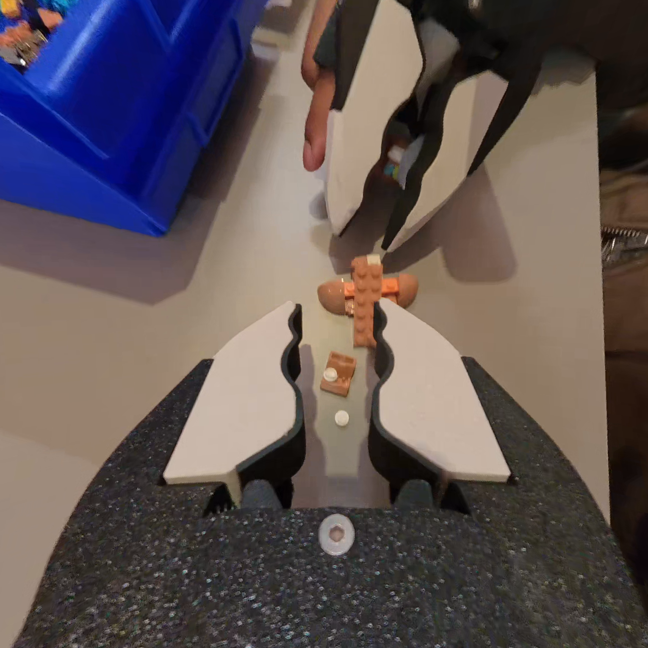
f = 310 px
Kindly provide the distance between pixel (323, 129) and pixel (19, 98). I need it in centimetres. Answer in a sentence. I'd say 11.5 cm.
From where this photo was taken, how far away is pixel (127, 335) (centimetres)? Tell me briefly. Depth: 18.9 cm.
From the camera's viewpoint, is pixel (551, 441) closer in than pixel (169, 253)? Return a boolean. True
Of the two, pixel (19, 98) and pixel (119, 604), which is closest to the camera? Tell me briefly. Pixel (119, 604).
